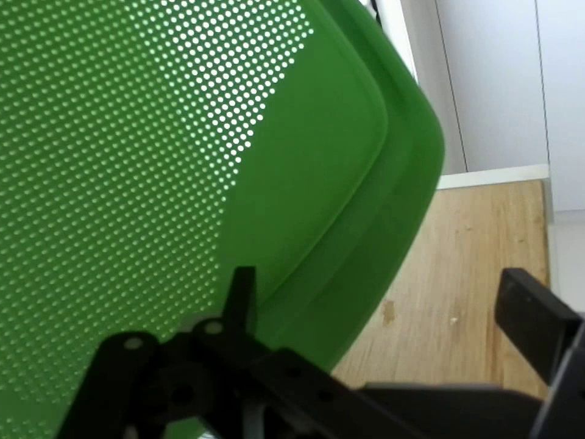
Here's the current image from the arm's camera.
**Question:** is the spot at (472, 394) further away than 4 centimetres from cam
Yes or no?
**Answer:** yes

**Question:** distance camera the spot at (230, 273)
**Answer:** 16.5 centimetres

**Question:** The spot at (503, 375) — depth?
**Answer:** 19.2 centimetres

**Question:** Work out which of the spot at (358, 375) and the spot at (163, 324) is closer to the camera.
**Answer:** the spot at (163, 324)

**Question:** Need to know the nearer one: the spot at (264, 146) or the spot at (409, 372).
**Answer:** the spot at (264, 146)

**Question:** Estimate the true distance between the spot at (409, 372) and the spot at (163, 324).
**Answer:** 11.8 centimetres

